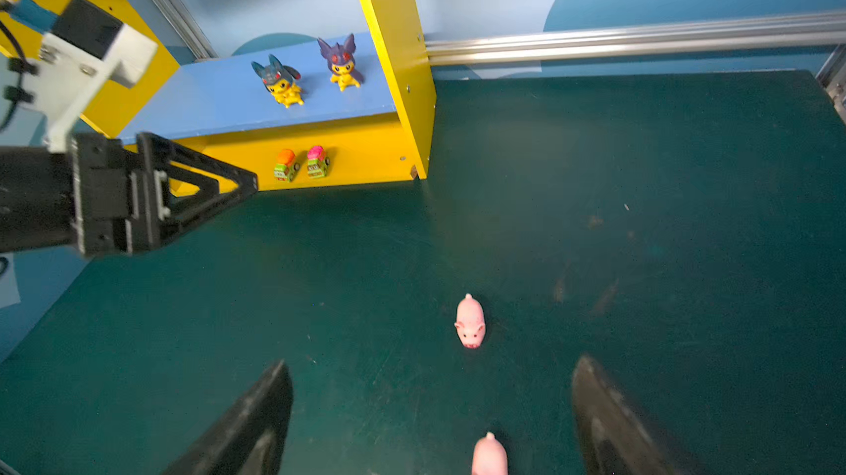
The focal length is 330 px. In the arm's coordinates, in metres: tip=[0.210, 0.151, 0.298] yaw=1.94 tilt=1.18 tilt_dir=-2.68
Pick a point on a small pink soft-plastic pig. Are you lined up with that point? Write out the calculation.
Small pink soft-plastic pig: at (472, 327)
Where the gripper would land, going straight down: (491, 462)
Offset right in the picture ≈ -0.006 m
Offset up in the picture ≈ 0.111 m
Picture right, in the arm's axes = (cos(yaw), sin(yaw)) = (cos(1.94), sin(1.94)) = (-0.361, 0.933)
Picture up, in the arm's axes = (-sin(yaw), cos(yaw)) = (-0.933, -0.361)
Move = offset right · picture right + offset up · picture up = -0.006 · (-0.361, 0.933) + 0.111 · (-0.933, -0.361) = (-0.101, -0.046) m
New position = tip + move = (0.210, 0.151) + (-0.101, -0.046) = (0.109, 0.105) m
Distance to move = √((-0.101)² + (-0.046)²) = 0.111 m
Lined up (within 0.02 m)? 0.111 ≥ 0.02, so no
